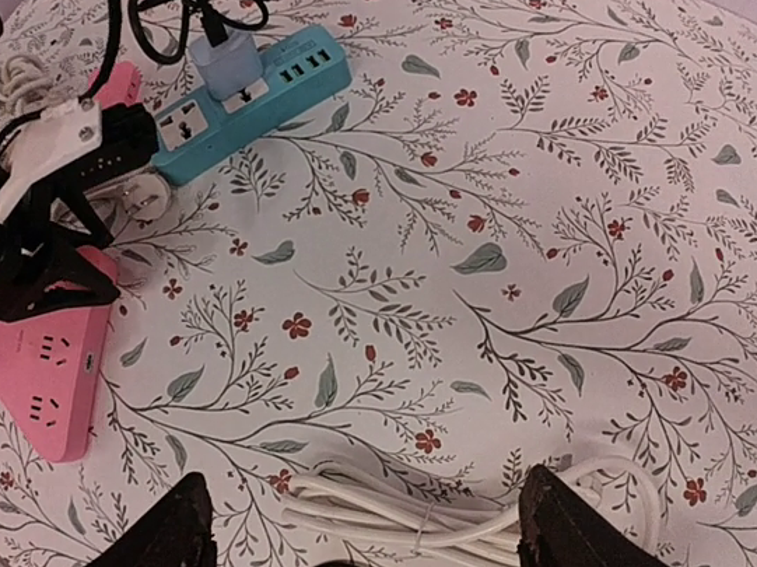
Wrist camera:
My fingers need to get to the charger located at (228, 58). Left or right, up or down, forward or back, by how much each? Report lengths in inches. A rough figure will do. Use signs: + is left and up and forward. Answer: (+3, +3, +10)
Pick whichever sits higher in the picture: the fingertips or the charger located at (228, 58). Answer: the charger located at (228, 58)
